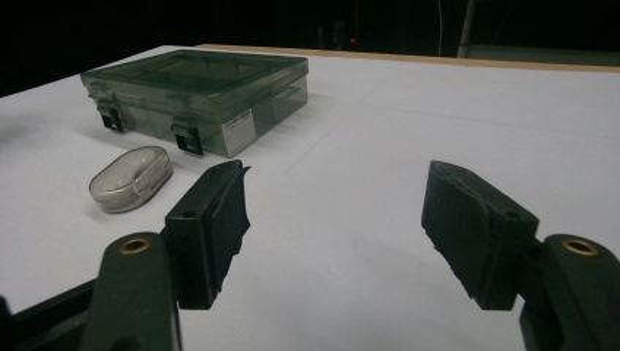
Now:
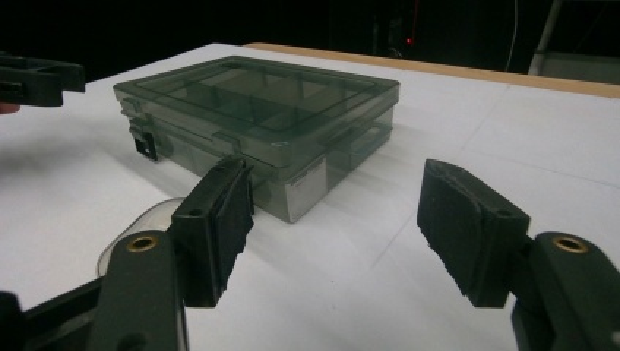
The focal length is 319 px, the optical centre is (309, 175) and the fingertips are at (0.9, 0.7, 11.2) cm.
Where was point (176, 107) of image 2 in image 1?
[135, 82]
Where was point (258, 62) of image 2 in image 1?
[201, 52]
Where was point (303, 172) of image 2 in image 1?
[235, 119]
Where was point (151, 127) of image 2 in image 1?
[116, 104]
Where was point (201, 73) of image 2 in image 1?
[155, 64]
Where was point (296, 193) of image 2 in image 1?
[230, 134]
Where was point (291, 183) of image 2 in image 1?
[226, 125]
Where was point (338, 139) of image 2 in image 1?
[261, 97]
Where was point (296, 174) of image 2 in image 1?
[229, 120]
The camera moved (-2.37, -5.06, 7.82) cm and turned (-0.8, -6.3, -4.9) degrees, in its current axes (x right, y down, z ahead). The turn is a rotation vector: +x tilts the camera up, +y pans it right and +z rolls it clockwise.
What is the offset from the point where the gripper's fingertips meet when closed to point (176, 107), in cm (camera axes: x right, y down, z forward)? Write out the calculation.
Same point in image 1: (135, 82)
Lens distortion: small
Without the rotation = (135, 82) rotated by (0.8, 6.3, 4.9) degrees = (186, 69)
Shift in y = 69 - 107 = -38 px
Pixels from centre = 69 - 175 = -106 px
Depth = (focal length * move down - pixels from centre * move ahead) / shift = (319 * (-5.06) - (-106) * 7.82) / (-38) = (-1614.14 - (-828.92)) / (-38) = -785.22 / (-38) = 20.7 cm
Right of the camera = (x - centre x) * depth / focal length = (176 - 309) * 20.7 / 319 = -8.6 cm
Down from the camera = (y - centre y) * depth / focal length = (107 - 175) * 20.7 / 319 = -4.4 cm
From the fingertips = (right, down, depth) - fingertips = (-8.6, -4.4, 20.7) - (0.9, 0.7, 11.2) = (-9.5, -5.1, 9.5) cm
Is that point where the fingertips would close? no
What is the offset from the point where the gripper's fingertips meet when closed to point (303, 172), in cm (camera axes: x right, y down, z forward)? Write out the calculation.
Same point in image 1: (235, 119)
Lens distortion: small
Without the rotation = (235, 119) rotated by (0.8, 6.3, 4.9) degrees = (276, 111)
Shift in y = 111 - 172 = -61 px
Pixels from centre = 111 - 175 = -64 px
Depth = (focal length * move down - pixels from centre * move ahead) / shift = (319 * (-5.06) - (-64) * 7.82) / (-61) = (-1614.14 - (-500.48)) / (-61) = -1113.66 / (-61) = 18.3 cm
Right of the camera = (x - centre x) * depth / focal length = (303 - 309) * 18.3 / 319 = -0.3 cm
Down from the camera = (y - centre y) * depth / focal length = (172 - 175) * 18.3 / 319 = -0.2 cm
From the fingertips = (right, down, depth) - fingertips = (-0.3, -0.2, 18.3) - (0.9, 0.7, 11.2) = (-1.2, -0.9, 7.1) cm
Is that point where the fingertips would close? no
